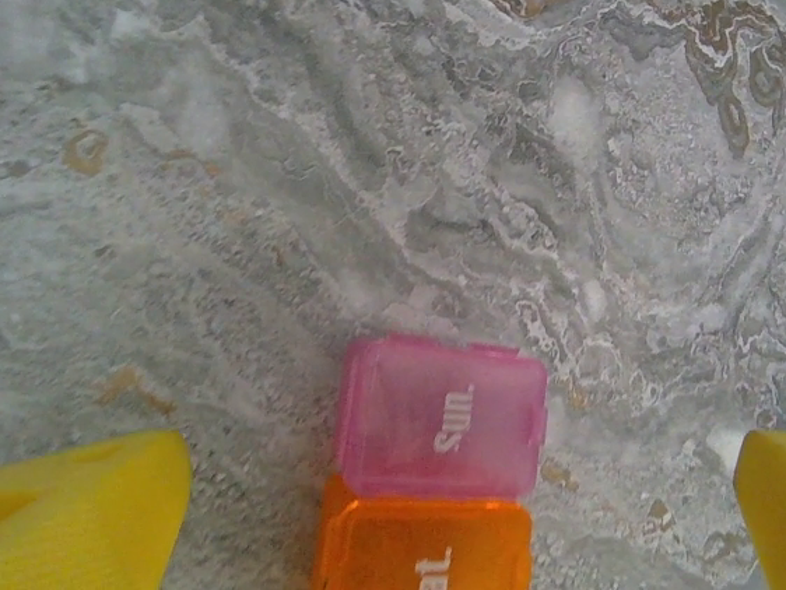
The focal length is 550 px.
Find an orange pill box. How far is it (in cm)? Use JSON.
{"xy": [381, 541], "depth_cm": 9.8}
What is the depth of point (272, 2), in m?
0.120
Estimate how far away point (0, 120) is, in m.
0.102
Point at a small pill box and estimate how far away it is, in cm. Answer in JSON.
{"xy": [439, 421], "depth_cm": 10.3}
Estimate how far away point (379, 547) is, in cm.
9.7
